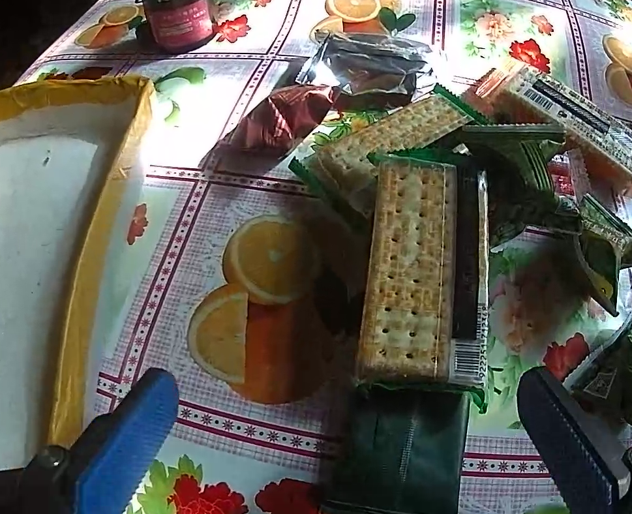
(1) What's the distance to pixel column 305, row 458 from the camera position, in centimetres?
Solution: Depth: 14.2 centimetres.
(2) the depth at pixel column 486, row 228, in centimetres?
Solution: The depth is 14.7 centimetres.
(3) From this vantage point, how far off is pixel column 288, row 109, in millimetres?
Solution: Pixel column 288, row 109 sits about 197 millimetres away.
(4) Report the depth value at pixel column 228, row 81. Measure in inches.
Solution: 10.1 inches or so.
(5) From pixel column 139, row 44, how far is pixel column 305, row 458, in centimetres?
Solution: Close to 34.4 centimetres.
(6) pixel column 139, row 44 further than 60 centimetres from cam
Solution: no
